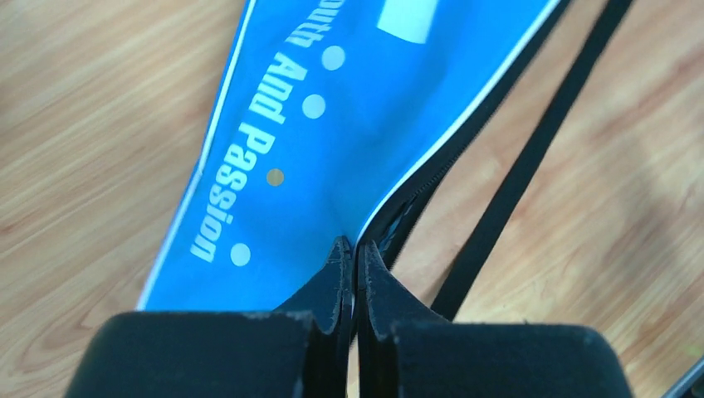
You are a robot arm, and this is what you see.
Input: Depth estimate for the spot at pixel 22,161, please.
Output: 19.8cm
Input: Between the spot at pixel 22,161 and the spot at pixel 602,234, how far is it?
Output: 41.5cm
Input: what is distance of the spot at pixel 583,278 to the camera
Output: 30.5cm
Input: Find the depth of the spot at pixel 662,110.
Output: 31.0cm
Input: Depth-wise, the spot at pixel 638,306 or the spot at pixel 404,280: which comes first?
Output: the spot at pixel 404,280
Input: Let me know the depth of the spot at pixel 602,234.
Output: 30.5cm
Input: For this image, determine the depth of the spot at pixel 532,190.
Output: 28.4cm
